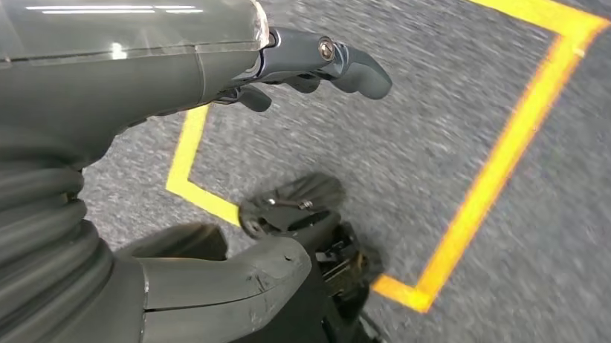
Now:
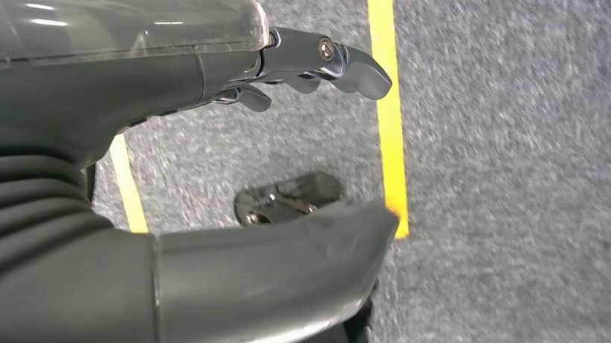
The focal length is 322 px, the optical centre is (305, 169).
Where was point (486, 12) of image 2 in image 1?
out of view
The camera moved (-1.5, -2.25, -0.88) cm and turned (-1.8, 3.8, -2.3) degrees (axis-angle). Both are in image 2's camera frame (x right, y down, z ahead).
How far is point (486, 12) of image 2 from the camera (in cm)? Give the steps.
Match in image 1: out of view, so can't triangulate
Depth by eye: about 28.3 cm
